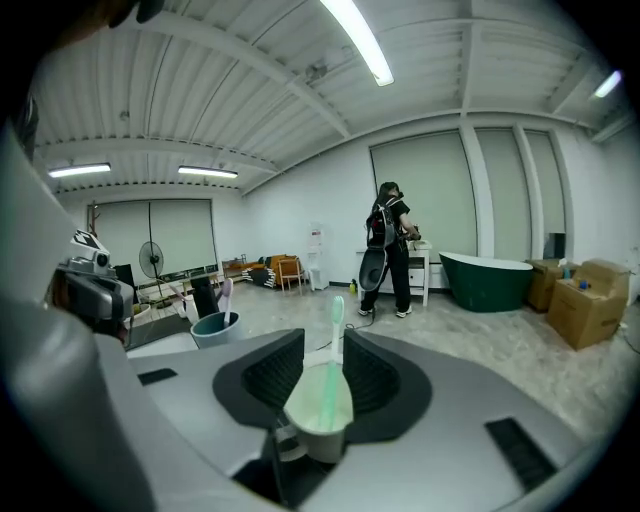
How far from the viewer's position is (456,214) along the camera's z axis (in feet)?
5.921

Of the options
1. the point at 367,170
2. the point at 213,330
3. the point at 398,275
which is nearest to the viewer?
the point at 213,330

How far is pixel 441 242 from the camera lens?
1999mm

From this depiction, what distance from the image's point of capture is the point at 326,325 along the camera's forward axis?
1.640m

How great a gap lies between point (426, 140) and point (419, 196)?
3.185 ft

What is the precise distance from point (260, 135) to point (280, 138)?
1.211 feet

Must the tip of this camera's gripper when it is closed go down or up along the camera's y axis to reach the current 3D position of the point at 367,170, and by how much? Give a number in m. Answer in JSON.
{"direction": "up", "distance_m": 1.567}

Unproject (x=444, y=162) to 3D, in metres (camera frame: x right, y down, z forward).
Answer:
(1.867, -1.458, 1.736)

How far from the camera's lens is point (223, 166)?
2741 millimetres

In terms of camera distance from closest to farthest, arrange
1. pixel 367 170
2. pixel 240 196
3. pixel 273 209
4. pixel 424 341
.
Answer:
pixel 424 341, pixel 367 170, pixel 273 209, pixel 240 196

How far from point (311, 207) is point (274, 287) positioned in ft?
6.410

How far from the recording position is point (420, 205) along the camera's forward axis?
2082 mm

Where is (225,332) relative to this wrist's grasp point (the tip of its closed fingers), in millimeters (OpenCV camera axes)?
(-128, 52, 67)

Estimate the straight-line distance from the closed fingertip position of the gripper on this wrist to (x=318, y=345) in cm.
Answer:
143.6

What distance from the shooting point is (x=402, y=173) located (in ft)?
6.982

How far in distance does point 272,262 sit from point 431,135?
4.189 m

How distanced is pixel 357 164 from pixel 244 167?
259.9 cm

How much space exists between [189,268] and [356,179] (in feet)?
15.215

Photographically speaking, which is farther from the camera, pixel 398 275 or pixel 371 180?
pixel 371 180

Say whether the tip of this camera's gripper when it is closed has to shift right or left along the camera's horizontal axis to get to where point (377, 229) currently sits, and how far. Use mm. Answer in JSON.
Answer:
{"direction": "right", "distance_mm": 554}

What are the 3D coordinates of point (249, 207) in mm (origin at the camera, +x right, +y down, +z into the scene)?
(-2306, -1526, 4286)

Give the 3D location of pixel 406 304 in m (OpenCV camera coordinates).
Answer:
(0.933, 0.542, 1.540)

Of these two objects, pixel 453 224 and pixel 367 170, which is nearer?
pixel 453 224

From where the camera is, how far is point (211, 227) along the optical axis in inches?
148.38

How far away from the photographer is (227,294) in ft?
0.771

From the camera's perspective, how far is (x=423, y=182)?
198.6cm

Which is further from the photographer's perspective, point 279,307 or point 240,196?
point 240,196
